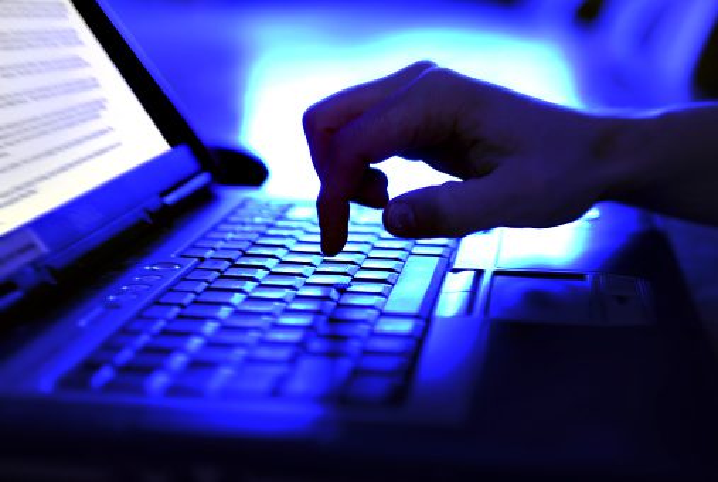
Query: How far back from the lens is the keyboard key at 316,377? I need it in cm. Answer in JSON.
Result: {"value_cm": 38.1}
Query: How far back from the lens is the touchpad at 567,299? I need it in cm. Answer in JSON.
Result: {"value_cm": 44.1}
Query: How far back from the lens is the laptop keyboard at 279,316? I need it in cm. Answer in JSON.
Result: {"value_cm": 42.8}
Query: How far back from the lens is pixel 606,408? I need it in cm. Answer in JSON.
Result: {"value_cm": 36.0}
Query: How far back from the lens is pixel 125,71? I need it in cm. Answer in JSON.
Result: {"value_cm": 58.3}
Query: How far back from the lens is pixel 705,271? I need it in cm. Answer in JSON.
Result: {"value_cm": 53.7}
